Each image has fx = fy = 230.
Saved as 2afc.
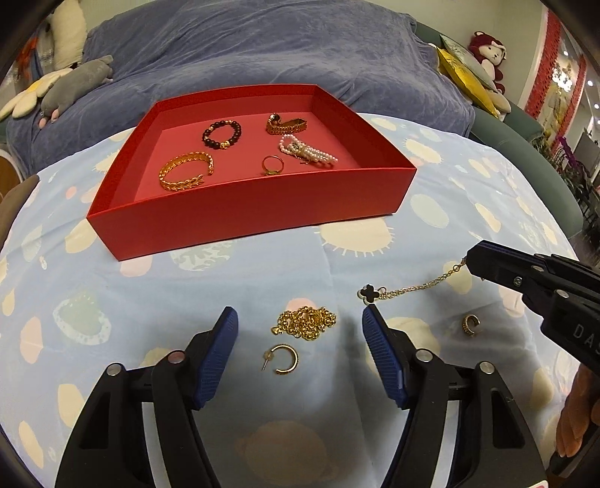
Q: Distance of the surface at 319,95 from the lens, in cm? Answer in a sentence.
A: Relative to the camera, the surface at 319,95 sits at a depth of 28.1cm.
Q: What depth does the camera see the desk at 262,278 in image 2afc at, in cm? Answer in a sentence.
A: Along the camera's viewing axis, the desk at 262,278 in image 2afc is 14.8cm out.
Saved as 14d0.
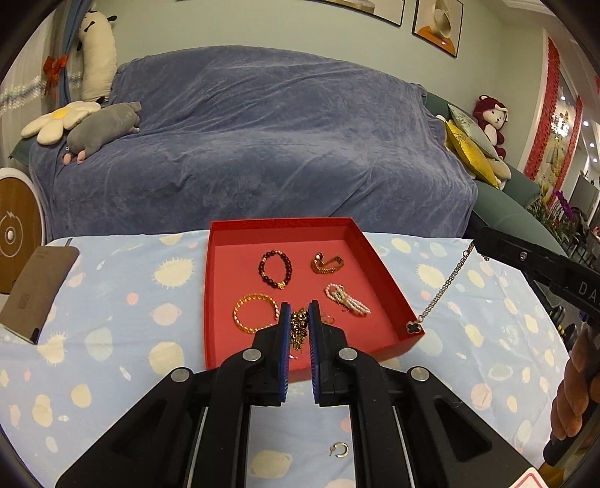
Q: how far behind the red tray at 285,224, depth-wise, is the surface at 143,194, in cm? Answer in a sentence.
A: The difference in camera distance, the surface at 143,194 minus the red tray at 285,224, is 30.2cm.
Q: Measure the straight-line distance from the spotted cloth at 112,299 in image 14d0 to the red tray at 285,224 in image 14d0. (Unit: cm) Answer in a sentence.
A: The spotted cloth at 112,299 in image 14d0 and the red tray at 285,224 in image 14d0 sit about 29.9cm from each other.
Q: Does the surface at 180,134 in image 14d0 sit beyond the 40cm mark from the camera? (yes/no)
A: yes
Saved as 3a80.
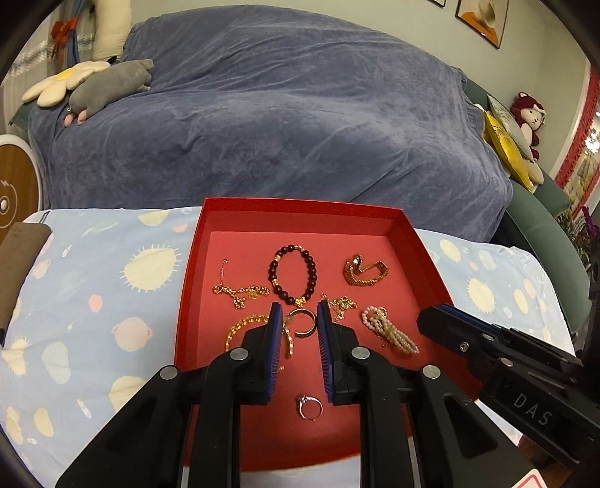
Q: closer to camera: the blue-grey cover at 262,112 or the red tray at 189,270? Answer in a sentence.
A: The blue-grey cover at 262,112 and the red tray at 189,270 differ in depth, and the closer of them is the red tray.
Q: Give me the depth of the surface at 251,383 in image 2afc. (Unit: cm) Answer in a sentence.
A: The z-distance from the camera to the surface at 251,383 in image 2afc is 10.9cm.
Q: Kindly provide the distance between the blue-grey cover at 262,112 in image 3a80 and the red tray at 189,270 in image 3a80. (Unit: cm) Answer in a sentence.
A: Taking depth into account, the blue-grey cover at 262,112 in image 3a80 and the red tray at 189,270 in image 3a80 are 60.5cm apart.
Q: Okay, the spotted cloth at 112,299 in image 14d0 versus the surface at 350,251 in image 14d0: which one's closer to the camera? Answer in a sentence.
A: Between the spotted cloth at 112,299 in image 14d0 and the surface at 350,251 in image 14d0, the one more in the foreground is the spotted cloth at 112,299 in image 14d0.
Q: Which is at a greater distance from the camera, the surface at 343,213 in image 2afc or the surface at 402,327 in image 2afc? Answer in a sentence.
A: Given the surface at 343,213 in image 2afc and the surface at 402,327 in image 2afc, the farther one from the lens is the surface at 343,213 in image 2afc.
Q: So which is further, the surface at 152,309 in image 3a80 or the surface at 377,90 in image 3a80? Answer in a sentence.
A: Of the surface at 152,309 in image 3a80 and the surface at 377,90 in image 3a80, the more distant from the viewpoint is the surface at 377,90 in image 3a80.
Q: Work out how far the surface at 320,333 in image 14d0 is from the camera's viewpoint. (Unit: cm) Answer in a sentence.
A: From where the picture was taken, the surface at 320,333 in image 14d0 is about 9.0cm away.
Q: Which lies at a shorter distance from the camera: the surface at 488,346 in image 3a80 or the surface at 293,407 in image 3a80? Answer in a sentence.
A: Between the surface at 488,346 in image 3a80 and the surface at 293,407 in image 3a80, the one that comes first in depth is the surface at 488,346 in image 3a80.
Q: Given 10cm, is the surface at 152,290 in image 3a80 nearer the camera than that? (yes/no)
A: no
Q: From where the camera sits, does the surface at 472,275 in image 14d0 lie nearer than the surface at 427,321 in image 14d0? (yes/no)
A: no
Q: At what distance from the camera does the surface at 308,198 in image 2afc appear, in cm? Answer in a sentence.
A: The range from the camera to the surface at 308,198 in image 2afc is 15.3cm.
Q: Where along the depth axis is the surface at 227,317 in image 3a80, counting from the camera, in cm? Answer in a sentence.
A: Along the camera's viewing axis, the surface at 227,317 in image 3a80 is 19.9cm out.
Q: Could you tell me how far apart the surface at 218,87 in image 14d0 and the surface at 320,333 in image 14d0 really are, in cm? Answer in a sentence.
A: A straight line from the surface at 218,87 in image 14d0 to the surface at 320,333 in image 14d0 would be 124.0cm long.
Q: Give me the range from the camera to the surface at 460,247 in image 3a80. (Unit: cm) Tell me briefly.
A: The surface at 460,247 in image 3a80 sits 34.3cm from the camera.
